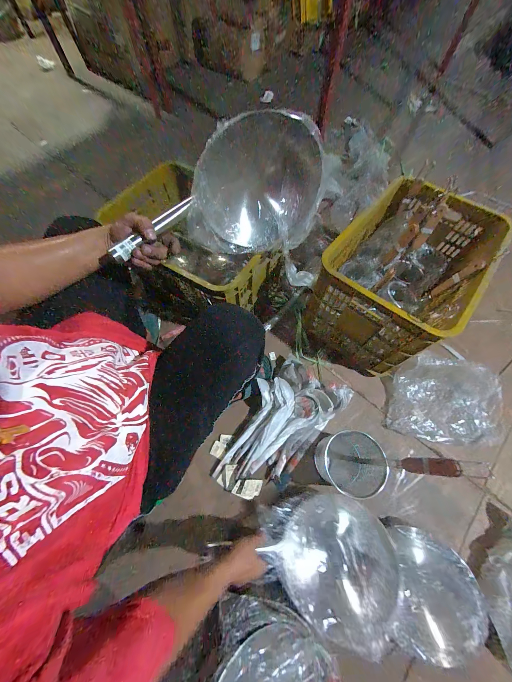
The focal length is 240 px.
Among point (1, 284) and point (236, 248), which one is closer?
point (1, 284)

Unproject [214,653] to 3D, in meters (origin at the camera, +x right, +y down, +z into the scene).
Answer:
(-0.078, 0.584, 0.439)

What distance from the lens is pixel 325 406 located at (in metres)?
0.720

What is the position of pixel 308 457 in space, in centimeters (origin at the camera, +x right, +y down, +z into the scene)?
(15.9, 35.4, 71.7)

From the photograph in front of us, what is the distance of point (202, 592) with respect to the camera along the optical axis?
15.28 inches

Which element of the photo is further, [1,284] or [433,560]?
[433,560]

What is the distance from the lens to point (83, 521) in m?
0.222

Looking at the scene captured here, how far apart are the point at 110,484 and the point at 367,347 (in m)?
0.710

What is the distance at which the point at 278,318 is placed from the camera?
898mm

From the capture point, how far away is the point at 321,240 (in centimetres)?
95.1

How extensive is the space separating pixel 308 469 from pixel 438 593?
1.183ft

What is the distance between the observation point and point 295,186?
0.515 meters

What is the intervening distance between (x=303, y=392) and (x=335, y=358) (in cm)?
18.7

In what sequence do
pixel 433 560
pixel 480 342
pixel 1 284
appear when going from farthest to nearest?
pixel 480 342
pixel 433 560
pixel 1 284

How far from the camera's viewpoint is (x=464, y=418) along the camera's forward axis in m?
0.747

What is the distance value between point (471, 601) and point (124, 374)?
844mm

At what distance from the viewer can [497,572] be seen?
56.7cm

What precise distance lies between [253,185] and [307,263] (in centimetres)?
57.2

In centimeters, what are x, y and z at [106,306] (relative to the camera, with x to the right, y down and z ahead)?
(-28.5, -6.5, 45.0)

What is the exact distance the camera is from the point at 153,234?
41.2cm

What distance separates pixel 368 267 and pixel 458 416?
0.557m

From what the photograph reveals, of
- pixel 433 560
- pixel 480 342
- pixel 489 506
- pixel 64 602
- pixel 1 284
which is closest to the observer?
pixel 64 602

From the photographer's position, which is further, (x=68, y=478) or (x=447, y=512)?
(x=447, y=512)
